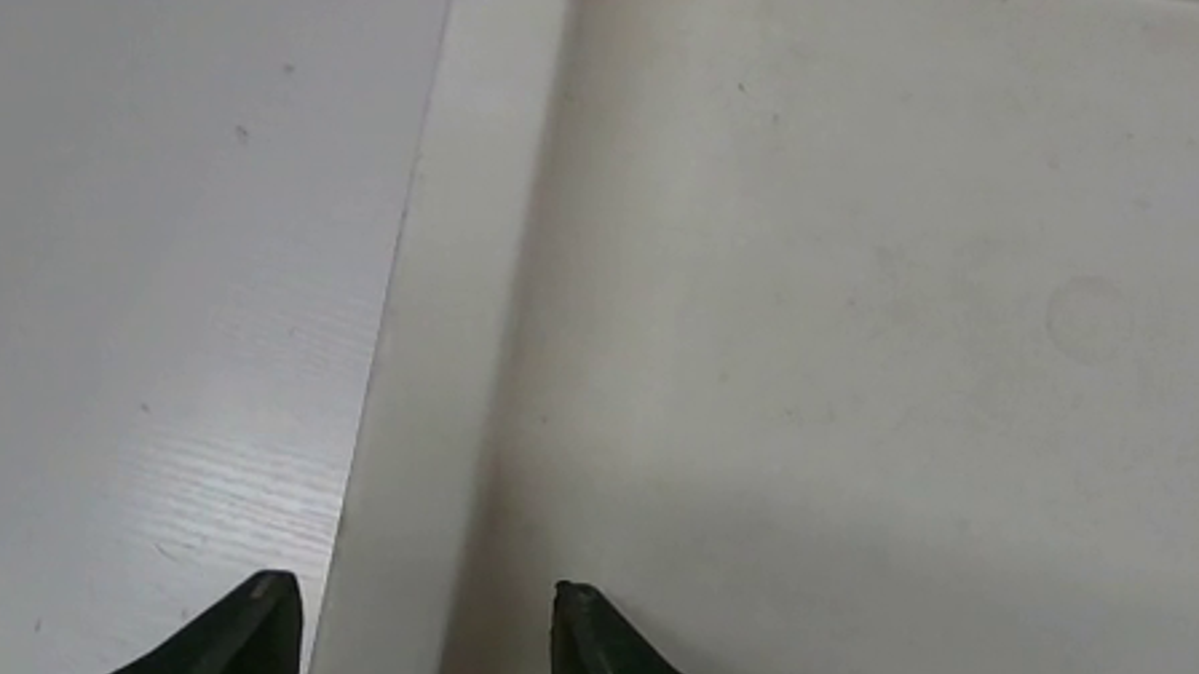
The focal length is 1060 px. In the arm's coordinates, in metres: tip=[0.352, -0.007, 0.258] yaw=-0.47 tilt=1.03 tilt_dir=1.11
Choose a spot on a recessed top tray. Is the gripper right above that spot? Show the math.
Recessed top tray: pixel (889, 316)
Spot straight below the gripper: (417, 603)
Gap right in the picture ≈ 0.067 m
Gap up in the picture ≈ 0.042 m
Picture right, in the arm's axes = (cos(yaw), sin(yaw)) = (cos(-0.47), sin(-0.47)) = (0.892, -0.453)
Picture up, in the arm's axes = (-sin(yaw), cos(yaw)) = (0.453, 0.892)
Move = gap right * picture right + gap up * picture up = 0.067 * (0.892, -0.453) + 0.042 * (0.453, 0.892) = (0.079, 0.007) m
New position = tip + move = (0.352, -0.007) + (0.079, 0.007) = (0.431, 0.000) m
Length of the move = sqrt(0.079^2 + 0.007^2) = 0.079 m
Lined up (within 0.02 m)? 0.079 >= 0.02, so no
